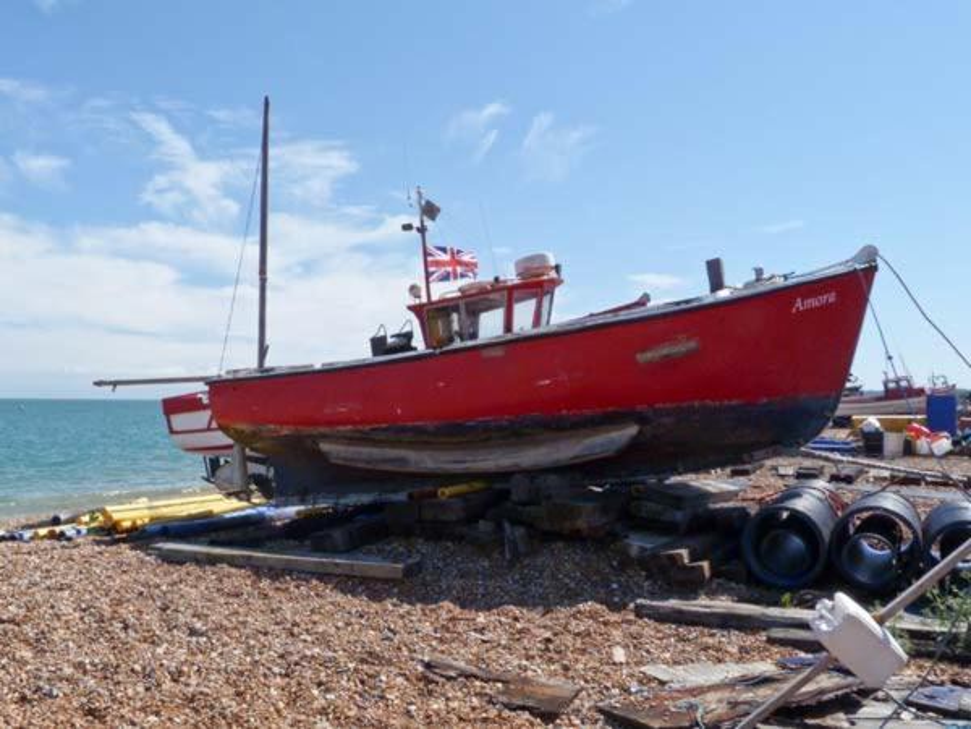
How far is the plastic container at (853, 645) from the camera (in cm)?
244.3
